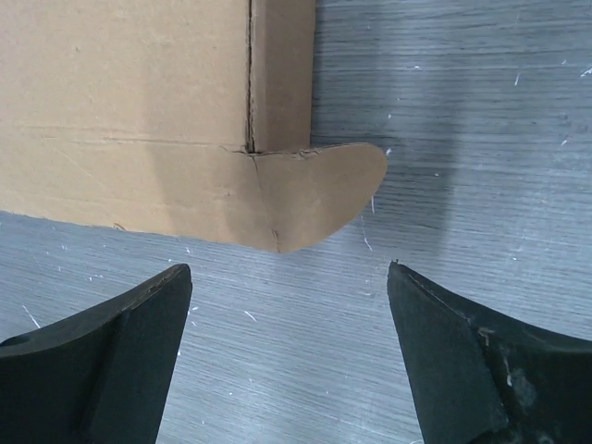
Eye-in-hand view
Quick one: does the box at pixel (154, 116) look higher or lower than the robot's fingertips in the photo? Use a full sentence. In the photo, the box at pixel (154, 116) appears higher than the robot's fingertips.
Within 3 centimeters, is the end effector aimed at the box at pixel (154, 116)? No
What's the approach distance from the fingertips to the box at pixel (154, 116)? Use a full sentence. The remaining forward travel before the fingers are even with the box at pixel (154, 116) is 1.9 inches.
